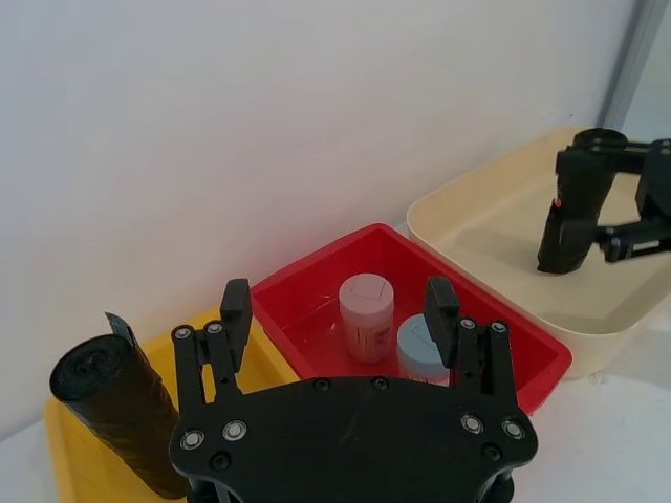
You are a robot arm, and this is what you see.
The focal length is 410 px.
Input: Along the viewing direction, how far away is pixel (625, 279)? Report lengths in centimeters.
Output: around 48.2 cm
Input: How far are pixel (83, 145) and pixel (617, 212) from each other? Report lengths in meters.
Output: around 0.647 m
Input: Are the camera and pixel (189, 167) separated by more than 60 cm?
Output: no
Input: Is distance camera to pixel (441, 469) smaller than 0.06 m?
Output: no
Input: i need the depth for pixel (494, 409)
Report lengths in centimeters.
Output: around 10.9 cm
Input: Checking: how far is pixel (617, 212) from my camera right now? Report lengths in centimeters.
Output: around 57.6 cm
